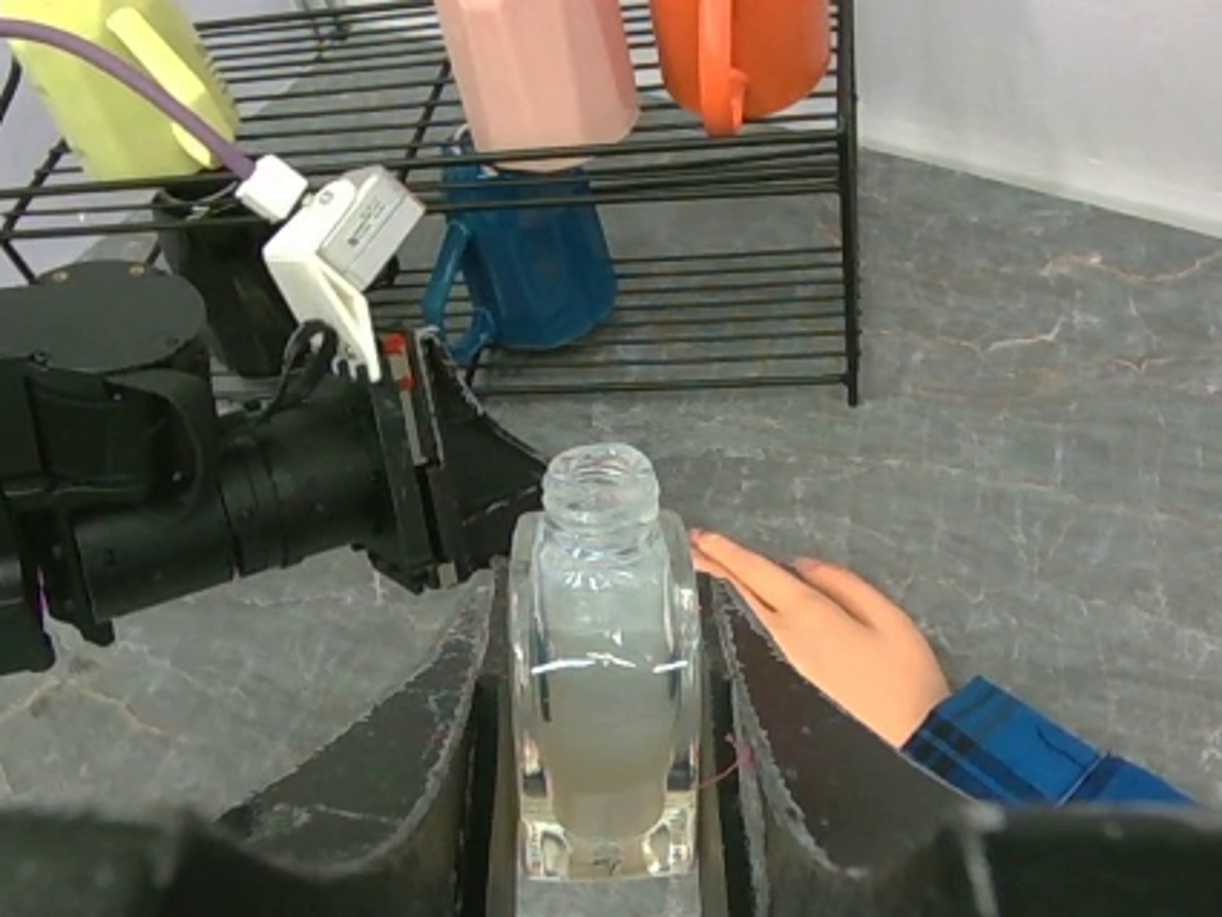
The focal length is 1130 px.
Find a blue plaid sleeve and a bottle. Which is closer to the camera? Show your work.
Blue plaid sleeve: at (984, 740), depth ≈ 40.9 cm
Bottle: at (599, 576), depth ≈ 11.8 cm
Compare the depths: 11.8 < 40.9
Closer to the camera: bottle
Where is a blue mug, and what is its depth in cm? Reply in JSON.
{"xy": [536, 271], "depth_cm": 59.4}
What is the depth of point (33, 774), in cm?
52.8
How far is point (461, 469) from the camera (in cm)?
43.3
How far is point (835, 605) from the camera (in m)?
0.474
